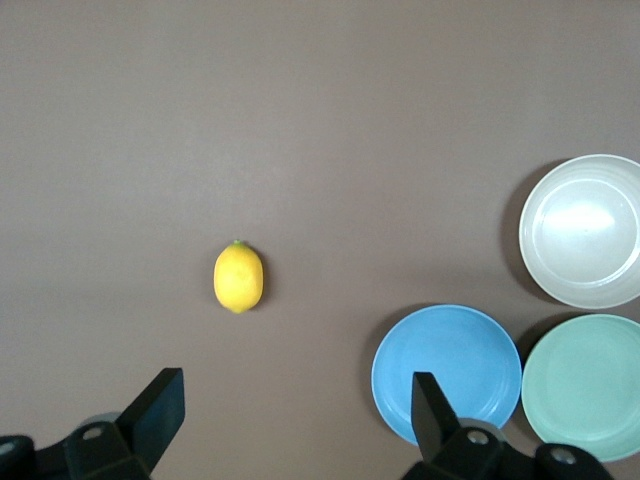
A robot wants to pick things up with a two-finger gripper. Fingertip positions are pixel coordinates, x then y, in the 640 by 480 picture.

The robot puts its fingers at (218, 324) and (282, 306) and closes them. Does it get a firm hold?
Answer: No

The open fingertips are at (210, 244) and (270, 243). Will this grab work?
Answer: No

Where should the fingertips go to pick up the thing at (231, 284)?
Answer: [[210, 276], [271, 275]]

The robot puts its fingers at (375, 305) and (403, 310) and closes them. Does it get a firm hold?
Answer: No

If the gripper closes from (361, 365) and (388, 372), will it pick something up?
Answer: Yes

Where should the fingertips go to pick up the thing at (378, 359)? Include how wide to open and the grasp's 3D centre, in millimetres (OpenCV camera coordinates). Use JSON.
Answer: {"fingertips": [[363, 366], [387, 369]], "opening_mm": 33, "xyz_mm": [70, 166, 521]}

